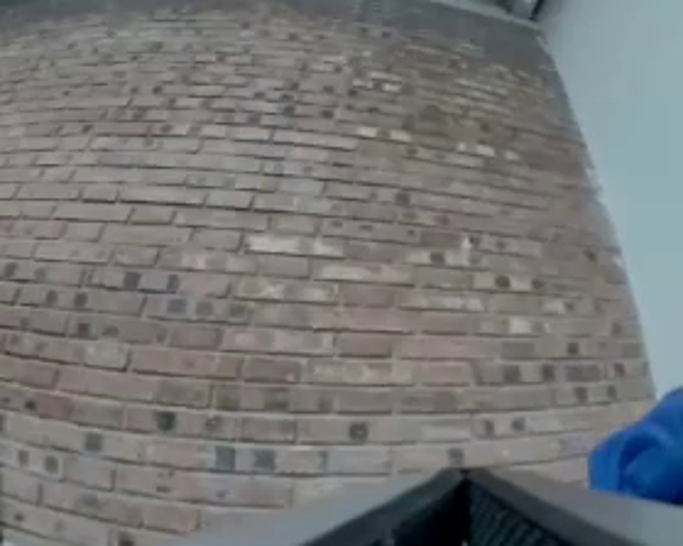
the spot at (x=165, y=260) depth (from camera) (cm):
82.2
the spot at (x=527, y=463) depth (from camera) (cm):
66.0
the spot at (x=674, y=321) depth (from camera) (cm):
68.3
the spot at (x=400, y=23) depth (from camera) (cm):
127.7
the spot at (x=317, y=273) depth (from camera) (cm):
82.6
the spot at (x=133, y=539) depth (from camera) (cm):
58.8
